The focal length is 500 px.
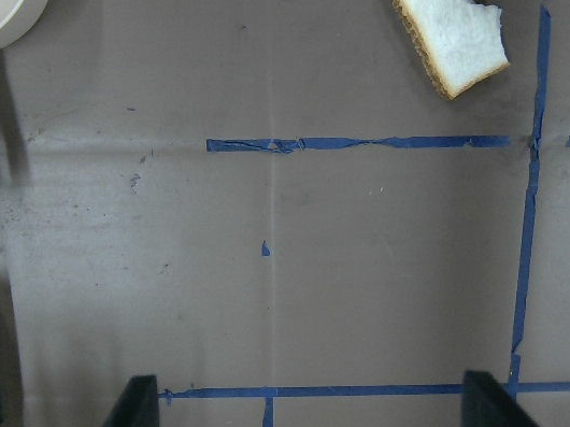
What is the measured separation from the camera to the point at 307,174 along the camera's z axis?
44.6cm

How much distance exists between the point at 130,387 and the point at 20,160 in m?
0.37

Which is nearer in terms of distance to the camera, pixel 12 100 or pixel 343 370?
pixel 12 100

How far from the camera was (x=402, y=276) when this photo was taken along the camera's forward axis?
469 millimetres

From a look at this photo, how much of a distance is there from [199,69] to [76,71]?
10.5 cm

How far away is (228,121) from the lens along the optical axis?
1.425ft

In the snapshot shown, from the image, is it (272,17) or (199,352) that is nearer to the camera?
(272,17)

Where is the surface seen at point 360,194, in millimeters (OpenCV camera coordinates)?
(68, -17, 452)

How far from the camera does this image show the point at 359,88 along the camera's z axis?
433 mm

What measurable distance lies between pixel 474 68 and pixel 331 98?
0.12 meters

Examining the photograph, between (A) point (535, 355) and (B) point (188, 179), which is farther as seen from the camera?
(A) point (535, 355)

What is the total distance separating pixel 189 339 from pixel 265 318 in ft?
0.24

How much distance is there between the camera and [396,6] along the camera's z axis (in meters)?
0.42

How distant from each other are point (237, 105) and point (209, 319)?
0.657 ft

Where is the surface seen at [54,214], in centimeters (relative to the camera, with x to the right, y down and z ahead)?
(-20.9, 0.1, 44.6)

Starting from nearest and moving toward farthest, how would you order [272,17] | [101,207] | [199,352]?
1. [272,17]
2. [101,207]
3. [199,352]

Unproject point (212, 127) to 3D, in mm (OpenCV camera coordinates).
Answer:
(-64, -75, 435)

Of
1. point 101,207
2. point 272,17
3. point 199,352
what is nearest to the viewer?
point 272,17

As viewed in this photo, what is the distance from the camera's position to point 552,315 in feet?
1.58

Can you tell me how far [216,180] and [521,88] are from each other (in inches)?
10.92

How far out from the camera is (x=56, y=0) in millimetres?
410

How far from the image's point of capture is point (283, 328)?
0.48 metres

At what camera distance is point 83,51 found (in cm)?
41.9
